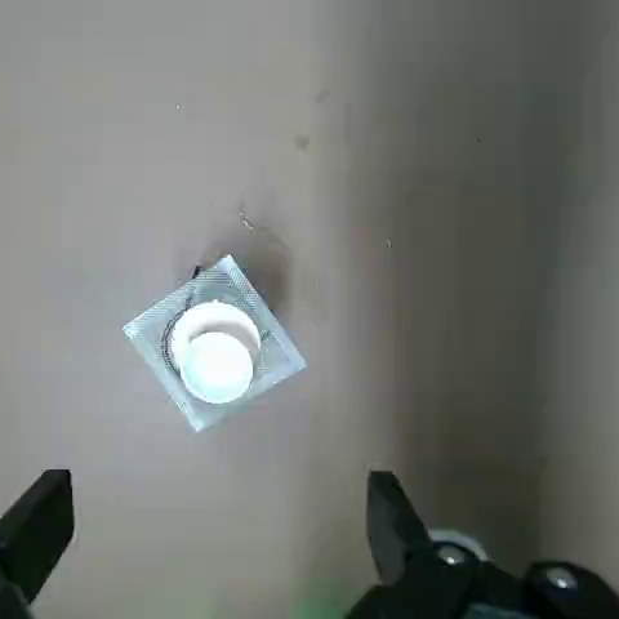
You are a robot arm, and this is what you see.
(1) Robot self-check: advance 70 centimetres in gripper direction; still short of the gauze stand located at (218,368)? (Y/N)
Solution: N
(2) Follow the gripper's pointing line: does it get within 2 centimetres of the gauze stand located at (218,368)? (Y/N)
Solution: N
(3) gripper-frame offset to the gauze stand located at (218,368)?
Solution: left 2.5 centimetres, down 3.3 centimetres and forward 29.4 centimetres
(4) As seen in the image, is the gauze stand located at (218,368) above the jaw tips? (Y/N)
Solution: Y
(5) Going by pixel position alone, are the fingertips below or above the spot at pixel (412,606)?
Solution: above
